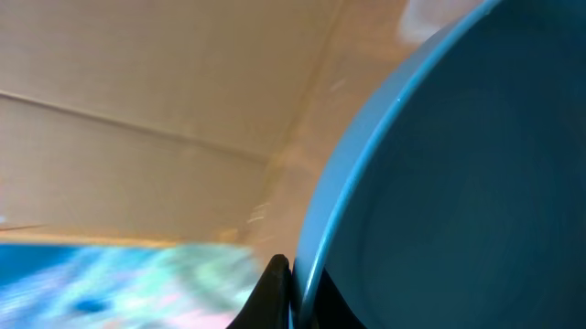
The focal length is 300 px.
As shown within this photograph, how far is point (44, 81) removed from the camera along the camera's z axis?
0.408 meters

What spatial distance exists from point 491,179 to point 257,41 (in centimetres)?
48.1

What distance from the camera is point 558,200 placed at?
0.132 metres

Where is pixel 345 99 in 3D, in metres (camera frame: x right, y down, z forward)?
(0.082, -0.108, 0.489)

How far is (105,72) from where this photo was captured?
0.436 metres

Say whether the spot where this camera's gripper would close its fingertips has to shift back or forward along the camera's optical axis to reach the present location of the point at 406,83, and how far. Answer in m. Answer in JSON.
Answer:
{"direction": "back", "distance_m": 0.029}

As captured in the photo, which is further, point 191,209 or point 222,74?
point 191,209

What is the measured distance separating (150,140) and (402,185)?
1.602 feet

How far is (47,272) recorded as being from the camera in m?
0.514

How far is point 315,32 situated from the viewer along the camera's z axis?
1.853 ft

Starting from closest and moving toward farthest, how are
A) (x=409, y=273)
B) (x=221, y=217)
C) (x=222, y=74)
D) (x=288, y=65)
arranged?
(x=409, y=273), (x=222, y=74), (x=288, y=65), (x=221, y=217)

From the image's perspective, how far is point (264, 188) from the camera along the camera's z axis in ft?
2.106

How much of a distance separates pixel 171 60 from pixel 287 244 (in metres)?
0.363

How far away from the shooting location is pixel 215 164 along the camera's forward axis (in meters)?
0.578

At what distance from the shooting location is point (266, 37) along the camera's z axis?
0.526 meters

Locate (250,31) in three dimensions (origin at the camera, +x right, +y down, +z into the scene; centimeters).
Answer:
(-7.7, -22.9, 50.8)

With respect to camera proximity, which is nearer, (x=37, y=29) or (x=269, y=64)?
(x=37, y=29)

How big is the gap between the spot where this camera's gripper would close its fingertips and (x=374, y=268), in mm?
39

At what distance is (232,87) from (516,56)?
0.479 meters

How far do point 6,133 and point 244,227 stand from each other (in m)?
0.427

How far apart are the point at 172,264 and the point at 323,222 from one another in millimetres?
643

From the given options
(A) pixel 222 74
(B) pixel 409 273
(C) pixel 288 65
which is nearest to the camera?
(B) pixel 409 273

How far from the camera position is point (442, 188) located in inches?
4.58

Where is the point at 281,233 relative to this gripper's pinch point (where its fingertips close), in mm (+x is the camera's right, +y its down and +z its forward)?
(-25, 94, 460)

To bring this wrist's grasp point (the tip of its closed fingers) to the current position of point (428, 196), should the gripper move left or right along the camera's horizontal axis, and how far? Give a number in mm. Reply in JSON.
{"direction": "right", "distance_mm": 53}

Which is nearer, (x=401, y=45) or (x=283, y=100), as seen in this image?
(x=401, y=45)

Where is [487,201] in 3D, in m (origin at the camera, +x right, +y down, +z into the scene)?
(0.079, 0.015, 0.121)
